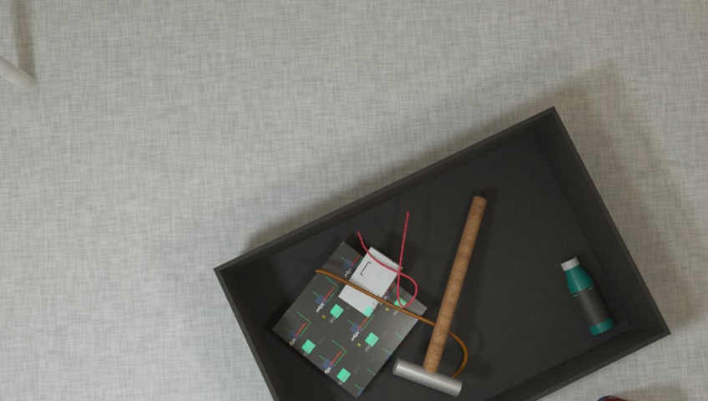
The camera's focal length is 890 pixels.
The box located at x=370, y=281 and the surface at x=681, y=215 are 0.57 m apart.
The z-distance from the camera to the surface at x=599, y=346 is 1.52 m.
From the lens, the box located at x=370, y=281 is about 1.48 m away.
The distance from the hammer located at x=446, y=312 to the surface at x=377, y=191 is 0.24 m.
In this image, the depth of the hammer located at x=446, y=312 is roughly 1.46 m.
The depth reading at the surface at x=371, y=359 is 1.50 m.
